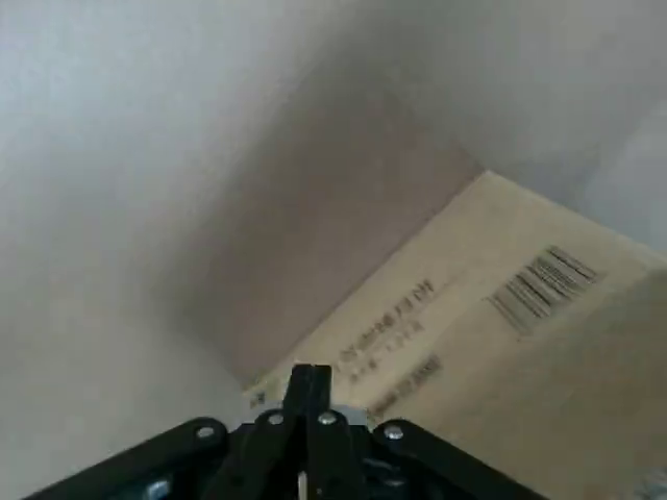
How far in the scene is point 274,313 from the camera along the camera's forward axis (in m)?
0.401

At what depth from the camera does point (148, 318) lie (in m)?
0.383

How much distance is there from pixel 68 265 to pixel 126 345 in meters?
0.094

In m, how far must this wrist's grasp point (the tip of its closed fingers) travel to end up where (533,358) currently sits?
0.141

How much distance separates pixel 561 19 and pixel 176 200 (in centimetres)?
34.8

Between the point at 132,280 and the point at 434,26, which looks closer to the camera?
the point at 434,26

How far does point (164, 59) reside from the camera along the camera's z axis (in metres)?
0.295

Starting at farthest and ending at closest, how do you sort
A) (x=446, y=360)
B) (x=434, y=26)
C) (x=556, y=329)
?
(x=434, y=26), (x=446, y=360), (x=556, y=329)

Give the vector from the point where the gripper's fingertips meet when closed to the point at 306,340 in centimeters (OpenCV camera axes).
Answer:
(-2.1, 3.6, 25.9)

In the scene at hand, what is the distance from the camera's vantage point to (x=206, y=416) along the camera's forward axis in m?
0.444

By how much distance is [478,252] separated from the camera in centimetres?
31.2

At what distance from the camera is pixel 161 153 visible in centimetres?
32.2

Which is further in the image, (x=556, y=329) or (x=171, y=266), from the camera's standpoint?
(x=171, y=266)

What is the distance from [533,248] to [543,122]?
0.488 feet

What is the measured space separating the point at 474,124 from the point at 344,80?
12.0cm

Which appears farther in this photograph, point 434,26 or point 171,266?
point 171,266

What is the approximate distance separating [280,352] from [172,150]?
0.223 m

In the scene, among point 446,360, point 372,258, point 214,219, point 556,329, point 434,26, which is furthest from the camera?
point 372,258

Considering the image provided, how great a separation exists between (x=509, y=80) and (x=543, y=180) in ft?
0.335

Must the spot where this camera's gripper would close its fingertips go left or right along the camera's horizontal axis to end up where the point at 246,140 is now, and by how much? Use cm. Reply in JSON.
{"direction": "left", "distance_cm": 6.4}

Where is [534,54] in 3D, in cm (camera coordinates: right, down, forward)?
(16.5, -16.7, 33.2)

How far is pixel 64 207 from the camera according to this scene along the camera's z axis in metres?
0.329

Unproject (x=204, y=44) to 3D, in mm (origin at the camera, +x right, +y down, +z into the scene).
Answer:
(-96, -156, 295)

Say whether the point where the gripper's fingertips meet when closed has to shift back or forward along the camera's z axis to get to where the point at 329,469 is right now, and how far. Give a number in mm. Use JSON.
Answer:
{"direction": "back", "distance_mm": 75}

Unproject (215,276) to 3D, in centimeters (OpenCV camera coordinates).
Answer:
(-11.1, 1.9, 37.5)

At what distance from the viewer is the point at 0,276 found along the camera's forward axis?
34.5cm

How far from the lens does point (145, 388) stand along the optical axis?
417 mm
